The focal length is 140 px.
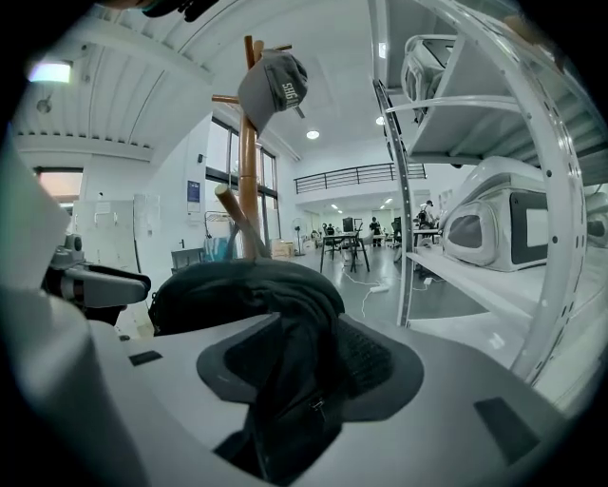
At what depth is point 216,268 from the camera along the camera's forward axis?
0.487ft

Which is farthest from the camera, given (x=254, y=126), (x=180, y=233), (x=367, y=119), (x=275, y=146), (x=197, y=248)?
(x=275, y=146)

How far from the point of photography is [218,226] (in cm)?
319.8

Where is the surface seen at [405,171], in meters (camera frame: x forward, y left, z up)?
(0.503, -0.423, 0.308)

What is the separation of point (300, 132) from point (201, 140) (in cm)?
342.6

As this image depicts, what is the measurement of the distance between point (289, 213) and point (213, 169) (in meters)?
3.23

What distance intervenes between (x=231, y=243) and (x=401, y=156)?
2.351ft

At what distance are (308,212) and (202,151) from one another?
4.06 meters

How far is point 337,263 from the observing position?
3.45 m

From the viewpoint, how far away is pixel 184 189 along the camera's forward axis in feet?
7.55

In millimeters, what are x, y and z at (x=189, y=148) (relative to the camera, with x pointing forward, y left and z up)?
(2267, 2538, 2069)

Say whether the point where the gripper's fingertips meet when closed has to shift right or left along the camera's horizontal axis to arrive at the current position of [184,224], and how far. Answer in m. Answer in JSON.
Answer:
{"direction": "left", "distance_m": 2.394}

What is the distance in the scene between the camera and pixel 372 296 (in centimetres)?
165.5

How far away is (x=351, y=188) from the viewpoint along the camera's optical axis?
5185 mm

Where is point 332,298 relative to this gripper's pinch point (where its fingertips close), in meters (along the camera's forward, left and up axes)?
(0.017, -0.031, 0.004)

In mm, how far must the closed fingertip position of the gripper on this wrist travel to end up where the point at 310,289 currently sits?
25

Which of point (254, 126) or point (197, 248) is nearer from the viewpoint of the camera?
point (254, 126)

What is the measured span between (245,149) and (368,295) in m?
1.93

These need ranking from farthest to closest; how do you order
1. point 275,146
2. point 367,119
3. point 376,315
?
1. point 275,146
2. point 367,119
3. point 376,315

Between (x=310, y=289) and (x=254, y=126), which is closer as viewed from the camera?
(x=310, y=289)

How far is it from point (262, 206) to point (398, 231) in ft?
15.29

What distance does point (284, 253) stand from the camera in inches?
201.29

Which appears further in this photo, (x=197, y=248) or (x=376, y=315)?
(x=197, y=248)

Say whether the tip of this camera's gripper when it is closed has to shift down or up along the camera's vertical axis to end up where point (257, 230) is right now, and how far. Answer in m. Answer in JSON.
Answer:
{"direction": "up", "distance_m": 0.074}

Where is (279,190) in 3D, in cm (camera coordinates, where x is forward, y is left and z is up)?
(570.5, 109.1, 220.7)

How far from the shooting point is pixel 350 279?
2.36 meters

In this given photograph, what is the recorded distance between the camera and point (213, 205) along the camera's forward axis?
3127 millimetres
